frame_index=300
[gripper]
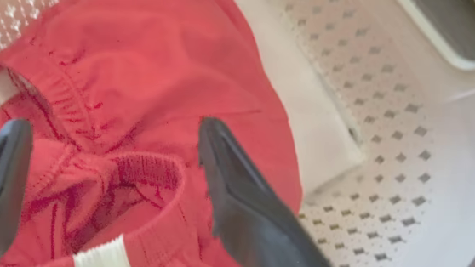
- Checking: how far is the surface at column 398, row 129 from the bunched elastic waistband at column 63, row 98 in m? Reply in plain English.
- approx 0.202 m
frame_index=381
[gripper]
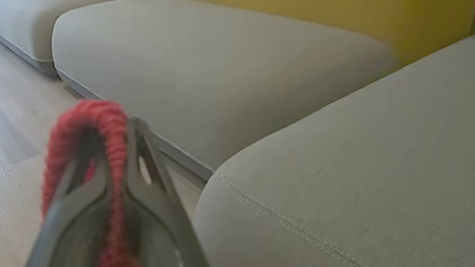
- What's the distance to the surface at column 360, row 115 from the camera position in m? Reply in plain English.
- Somewhere near 0.761 m.
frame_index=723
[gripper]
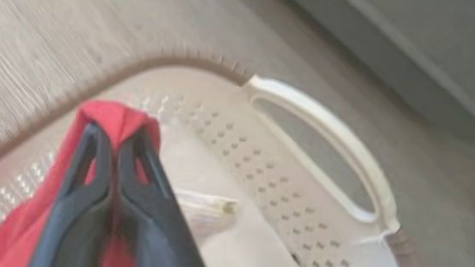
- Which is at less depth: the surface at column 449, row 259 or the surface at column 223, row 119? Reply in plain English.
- The surface at column 223, row 119 is nearer.
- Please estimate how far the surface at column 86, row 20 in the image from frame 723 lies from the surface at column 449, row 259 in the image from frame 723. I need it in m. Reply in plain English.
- ~0.432 m
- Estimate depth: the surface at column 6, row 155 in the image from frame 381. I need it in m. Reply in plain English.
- 1.253 m from the camera.
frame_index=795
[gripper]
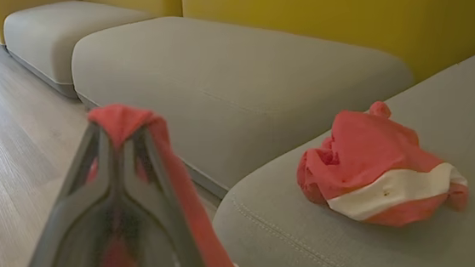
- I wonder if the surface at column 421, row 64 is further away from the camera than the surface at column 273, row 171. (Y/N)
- Y.
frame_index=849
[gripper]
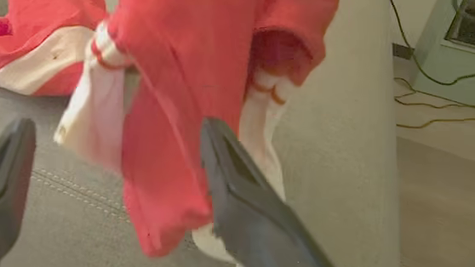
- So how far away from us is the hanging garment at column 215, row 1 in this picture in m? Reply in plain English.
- 0.156 m, roughly.
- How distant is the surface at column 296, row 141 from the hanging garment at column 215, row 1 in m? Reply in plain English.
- Straight line: 0.275 m.
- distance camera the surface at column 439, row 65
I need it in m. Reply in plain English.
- I'd estimate 1.359 m.
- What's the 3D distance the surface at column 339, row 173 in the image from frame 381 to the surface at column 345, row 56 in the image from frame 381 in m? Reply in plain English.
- That's roughly 0.563 m.
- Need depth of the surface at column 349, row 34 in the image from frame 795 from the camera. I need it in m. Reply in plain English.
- Estimated at 1.356 m.
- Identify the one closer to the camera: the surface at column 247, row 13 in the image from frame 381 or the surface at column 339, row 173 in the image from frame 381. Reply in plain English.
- The surface at column 339, row 173 in the image from frame 381.
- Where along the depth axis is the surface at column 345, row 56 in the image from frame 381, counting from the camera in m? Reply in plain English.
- Its depth is about 1.106 m.
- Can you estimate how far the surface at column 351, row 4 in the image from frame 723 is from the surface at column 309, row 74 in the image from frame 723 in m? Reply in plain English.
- ~0.128 m
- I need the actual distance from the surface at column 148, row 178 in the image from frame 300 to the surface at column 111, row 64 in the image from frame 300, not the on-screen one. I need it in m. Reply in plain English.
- About 0.059 m.
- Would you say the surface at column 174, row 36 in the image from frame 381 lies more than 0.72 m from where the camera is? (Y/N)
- Y.
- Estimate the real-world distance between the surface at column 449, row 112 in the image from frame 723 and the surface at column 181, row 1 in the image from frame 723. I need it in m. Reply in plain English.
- Roughly 0.271 m.
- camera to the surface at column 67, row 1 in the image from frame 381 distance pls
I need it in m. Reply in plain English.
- Its depth is about 1.694 m.
